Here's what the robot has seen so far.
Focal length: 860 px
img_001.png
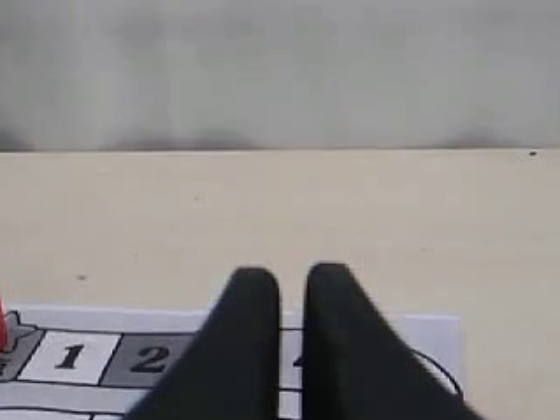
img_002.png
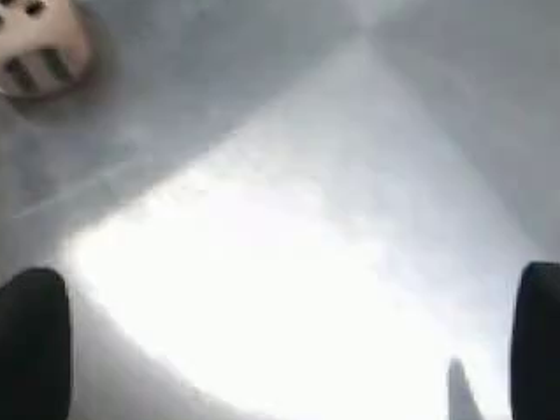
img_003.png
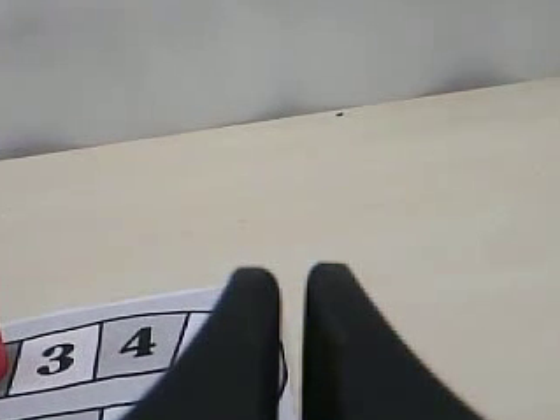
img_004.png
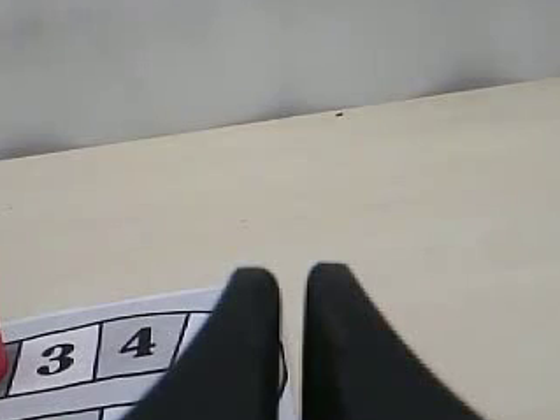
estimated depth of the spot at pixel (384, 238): 56 centimeters
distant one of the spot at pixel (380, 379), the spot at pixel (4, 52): The spot at pixel (4, 52)
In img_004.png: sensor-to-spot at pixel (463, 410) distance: 8 centimeters
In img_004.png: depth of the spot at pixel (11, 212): 64 centimeters
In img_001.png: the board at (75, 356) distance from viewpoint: 50 centimeters
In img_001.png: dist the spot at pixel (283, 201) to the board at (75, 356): 22 centimeters
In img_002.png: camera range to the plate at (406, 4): 24 centimeters
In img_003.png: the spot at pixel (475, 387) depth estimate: 43 centimeters
